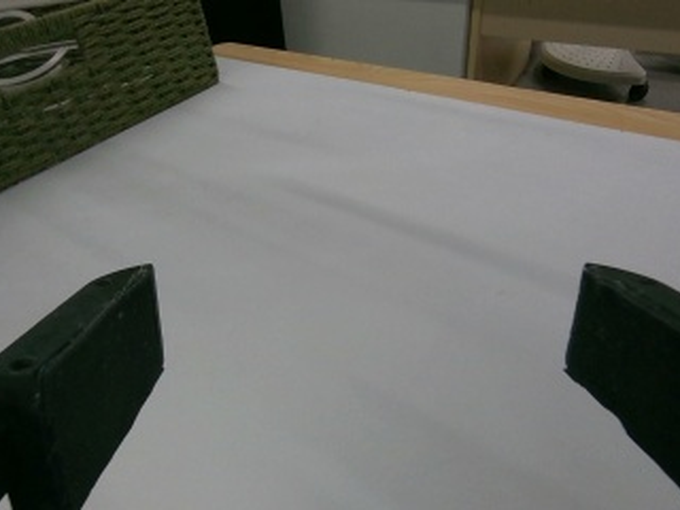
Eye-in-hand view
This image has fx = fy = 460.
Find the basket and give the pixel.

[3, 117]

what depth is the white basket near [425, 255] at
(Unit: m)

I can't spot any white basket.

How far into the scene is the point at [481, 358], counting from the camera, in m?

approximately 0.240 meters

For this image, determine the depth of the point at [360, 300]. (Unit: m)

approximately 0.277 meters

